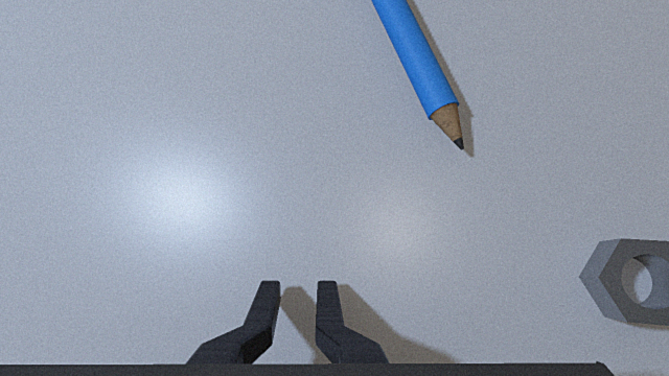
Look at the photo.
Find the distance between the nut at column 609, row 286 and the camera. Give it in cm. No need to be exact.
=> 12
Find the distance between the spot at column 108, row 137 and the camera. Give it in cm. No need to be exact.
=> 18
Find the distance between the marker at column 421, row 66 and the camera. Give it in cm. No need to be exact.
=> 15
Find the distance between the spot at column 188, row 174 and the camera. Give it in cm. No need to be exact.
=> 17
